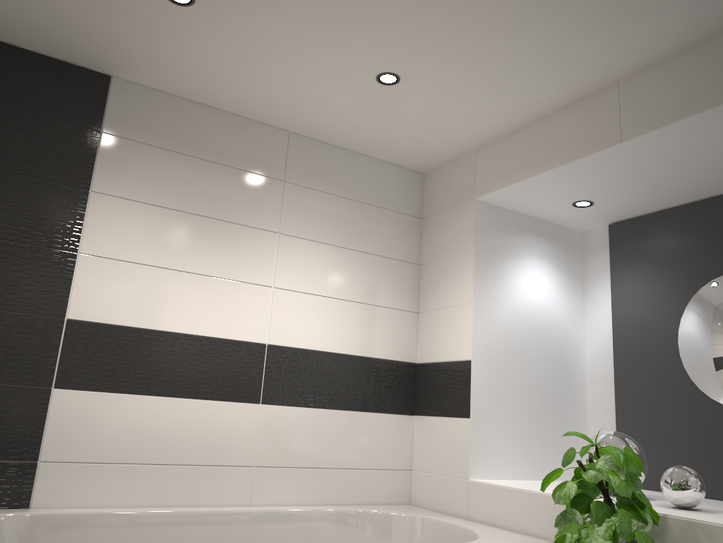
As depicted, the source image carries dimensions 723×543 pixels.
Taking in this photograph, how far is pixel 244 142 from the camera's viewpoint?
3.16 m

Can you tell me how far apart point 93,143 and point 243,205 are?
0.73 meters

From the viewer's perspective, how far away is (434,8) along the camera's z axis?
2251 millimetres

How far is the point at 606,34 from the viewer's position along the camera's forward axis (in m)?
2.33

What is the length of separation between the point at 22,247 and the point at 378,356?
69.3 inches

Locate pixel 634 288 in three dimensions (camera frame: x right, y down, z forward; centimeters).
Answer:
(145, 20, 332)

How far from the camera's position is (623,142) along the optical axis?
2555mm

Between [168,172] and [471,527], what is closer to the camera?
[471,527]

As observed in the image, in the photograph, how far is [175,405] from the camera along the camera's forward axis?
2.74 meters

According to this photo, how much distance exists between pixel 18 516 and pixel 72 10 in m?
1.90

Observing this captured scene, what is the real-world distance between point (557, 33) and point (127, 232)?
196 centimetres

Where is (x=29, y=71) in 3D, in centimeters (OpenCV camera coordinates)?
(-142, -77, 268)

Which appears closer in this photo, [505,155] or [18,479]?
[18,479]

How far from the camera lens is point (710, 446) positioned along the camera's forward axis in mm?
2827

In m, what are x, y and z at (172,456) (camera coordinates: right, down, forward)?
(-0.81, 0.88, 2.69)

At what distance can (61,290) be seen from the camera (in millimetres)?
2586

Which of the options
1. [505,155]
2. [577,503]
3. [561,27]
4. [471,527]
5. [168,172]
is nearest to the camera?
[577,503]

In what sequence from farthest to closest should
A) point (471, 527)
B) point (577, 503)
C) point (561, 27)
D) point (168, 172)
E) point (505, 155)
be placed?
point (505, 155) > point (168, 172) > point (471, 527) > point (561, 27) > point (577, 503)

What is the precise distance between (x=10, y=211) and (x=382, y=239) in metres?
1.81

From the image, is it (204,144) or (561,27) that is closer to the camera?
(561,27)

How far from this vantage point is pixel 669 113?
2.39 m

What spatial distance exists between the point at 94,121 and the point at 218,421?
1447 mm

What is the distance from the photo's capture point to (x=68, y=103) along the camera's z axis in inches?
108
